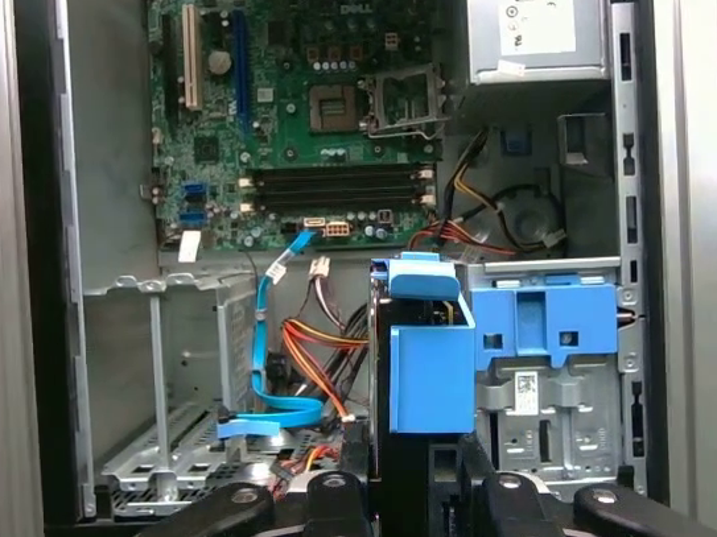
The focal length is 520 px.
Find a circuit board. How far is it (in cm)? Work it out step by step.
Location: (295, 82)
Opposite edges: (152, 109), (438, 105)
Size in the image = √((438 - 152)² + (109 - 105)²) = 286 px
True size ≈ 24.4 cm
Distance = focal length · true size / size in the image = 520 · 24.4 / 286 = 44.4 cm
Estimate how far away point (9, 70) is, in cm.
47.2
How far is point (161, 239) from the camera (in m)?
0.450
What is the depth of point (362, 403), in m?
0.451
